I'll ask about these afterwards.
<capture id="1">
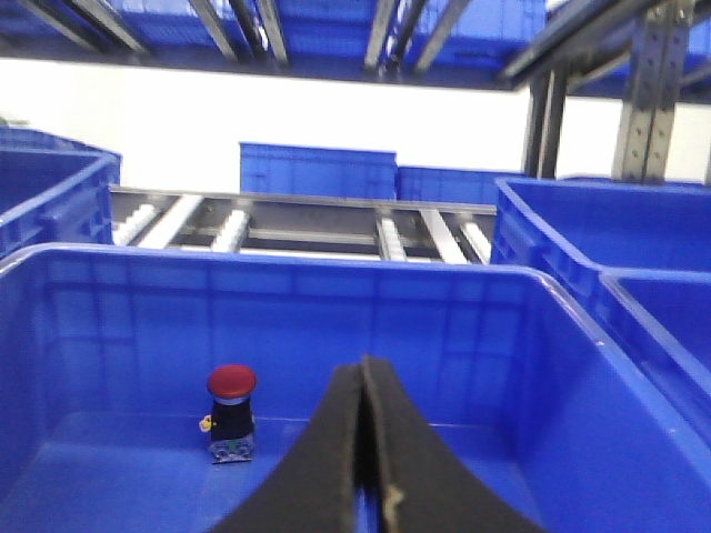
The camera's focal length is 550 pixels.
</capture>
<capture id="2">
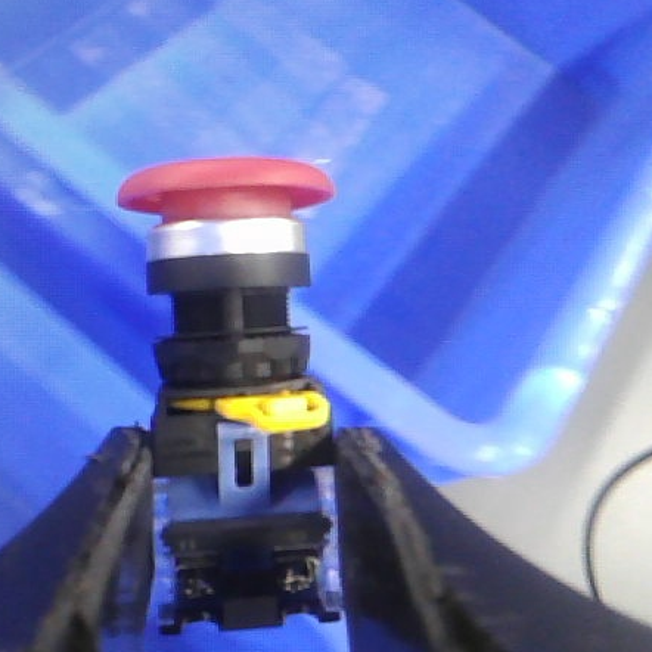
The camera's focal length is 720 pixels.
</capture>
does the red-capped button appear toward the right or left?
left
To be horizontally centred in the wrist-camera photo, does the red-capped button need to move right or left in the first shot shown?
right
